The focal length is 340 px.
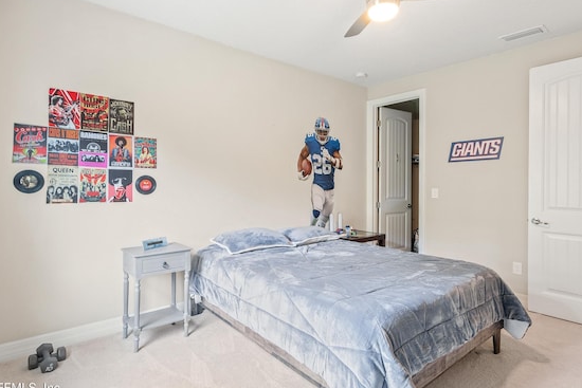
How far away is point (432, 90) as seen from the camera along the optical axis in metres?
4.11

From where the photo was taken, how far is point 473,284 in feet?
7.12

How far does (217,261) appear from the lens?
2.75m

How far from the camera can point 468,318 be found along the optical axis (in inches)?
80.9

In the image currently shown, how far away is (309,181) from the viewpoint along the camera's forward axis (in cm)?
414

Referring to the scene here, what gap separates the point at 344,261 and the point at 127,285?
1687mm

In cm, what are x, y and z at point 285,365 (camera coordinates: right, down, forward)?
(-4, 111, 224)

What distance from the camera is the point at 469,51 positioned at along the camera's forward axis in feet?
11.5

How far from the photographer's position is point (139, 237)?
9.18 ft

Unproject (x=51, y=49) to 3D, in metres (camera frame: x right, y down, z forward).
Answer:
(-1.74, -1.06, 2.38)

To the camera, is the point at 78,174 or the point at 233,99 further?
the point at 233,99

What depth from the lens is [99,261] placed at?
2609mm

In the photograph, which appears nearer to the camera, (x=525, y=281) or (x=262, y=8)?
(x=262, y=8)

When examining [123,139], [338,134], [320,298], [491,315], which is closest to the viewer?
[320,298]

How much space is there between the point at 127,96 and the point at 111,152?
485 mm

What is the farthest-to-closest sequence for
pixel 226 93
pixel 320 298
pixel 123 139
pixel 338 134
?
pixel 338 134 > pixel 226 93 > pixel 123 139 > pixel 320 298

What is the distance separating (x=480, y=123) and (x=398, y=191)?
1.65 m

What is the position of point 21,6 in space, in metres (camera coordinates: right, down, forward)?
(-1.87, -1.30, 2.26)

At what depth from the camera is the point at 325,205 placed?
14.1ft

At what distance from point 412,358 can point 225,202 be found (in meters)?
2.21

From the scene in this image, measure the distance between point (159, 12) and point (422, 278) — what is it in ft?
9.22

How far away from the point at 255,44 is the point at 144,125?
1358 mm
